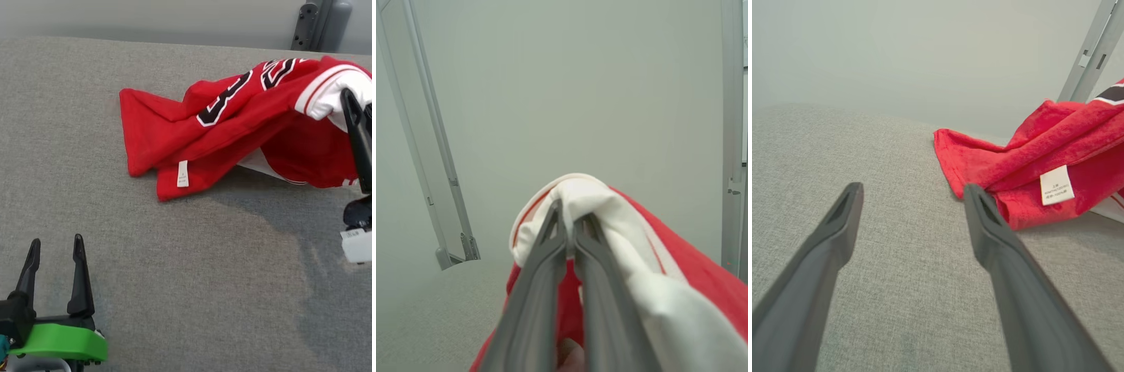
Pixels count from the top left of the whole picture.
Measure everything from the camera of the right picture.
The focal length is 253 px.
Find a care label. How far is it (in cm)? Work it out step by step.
Position in the image: (1057, 184)
Endpoints: (1051, 171), (1058, 202)
Span in the image = sqrt((1058 - 1051)^2 + (202 - 171)^2) = 32 px
Actual span ≈ 2.9 cm
Distance = focal length * actual span / span in the image = 253 * 2.9 / 32 = 22.9 cm
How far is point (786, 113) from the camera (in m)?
0.425
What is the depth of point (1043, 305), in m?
0.059
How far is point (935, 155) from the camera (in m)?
0.344
